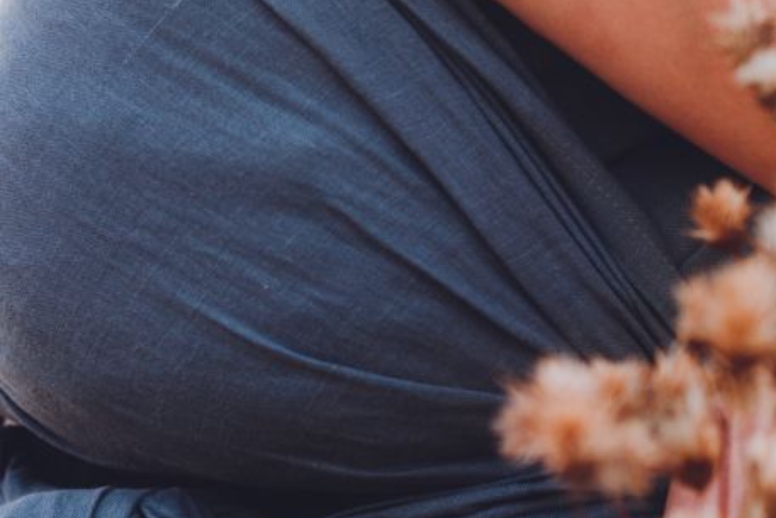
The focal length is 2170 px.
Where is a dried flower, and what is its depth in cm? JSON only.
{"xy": [583, 425], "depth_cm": 37.5}
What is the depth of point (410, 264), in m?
0.56
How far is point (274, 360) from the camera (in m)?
0.55
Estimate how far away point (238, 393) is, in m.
0.56
